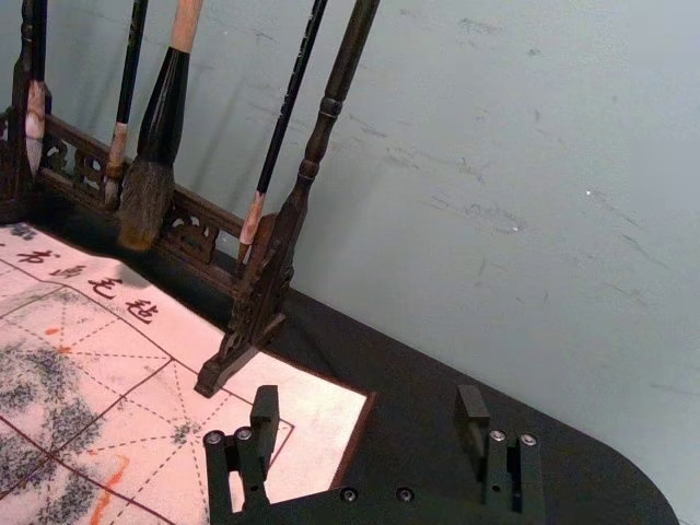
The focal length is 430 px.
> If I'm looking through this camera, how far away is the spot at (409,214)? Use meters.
roughly 0.396 m
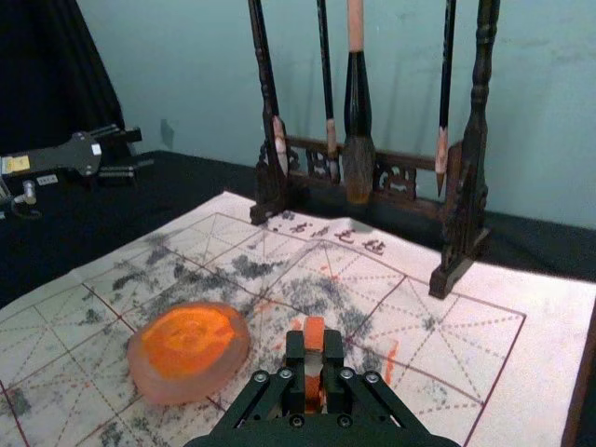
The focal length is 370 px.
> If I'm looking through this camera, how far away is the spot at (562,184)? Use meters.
roughly 0.370 m
